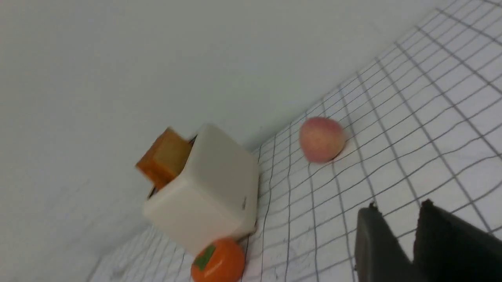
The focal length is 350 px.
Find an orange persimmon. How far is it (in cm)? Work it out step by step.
Pixel: (218, 263)
Edges: (194, 260), (244, 260)
Apparent size = 244 − 194 = 50 px
Real size ≈ 7.9 cm
Depth = focal length × real size ÷ apparent size = 350 × 7.9 ÷ 50 = 55.3 cm
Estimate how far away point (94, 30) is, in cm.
77.5
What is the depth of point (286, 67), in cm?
77.9
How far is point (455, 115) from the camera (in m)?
0.451
